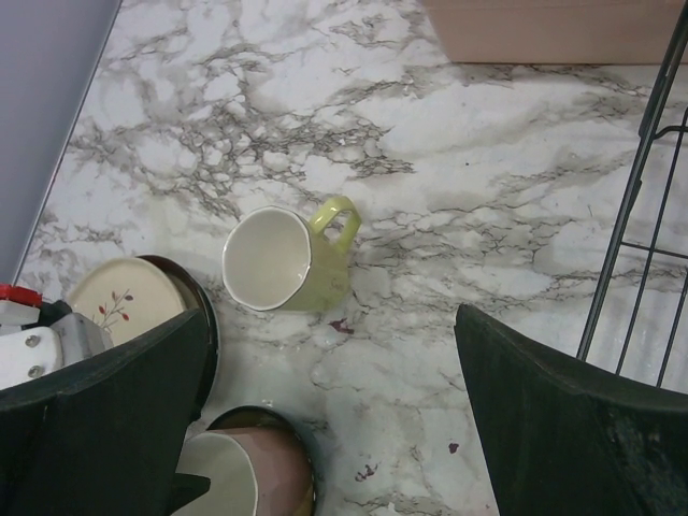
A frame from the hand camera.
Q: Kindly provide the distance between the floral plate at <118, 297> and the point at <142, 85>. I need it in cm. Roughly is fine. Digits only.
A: 33
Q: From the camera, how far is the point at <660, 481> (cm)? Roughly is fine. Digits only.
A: 6
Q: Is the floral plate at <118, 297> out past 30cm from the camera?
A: Yep.
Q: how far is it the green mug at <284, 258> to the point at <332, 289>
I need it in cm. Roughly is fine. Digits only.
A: 5
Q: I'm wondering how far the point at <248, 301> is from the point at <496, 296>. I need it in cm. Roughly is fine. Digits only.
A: 21
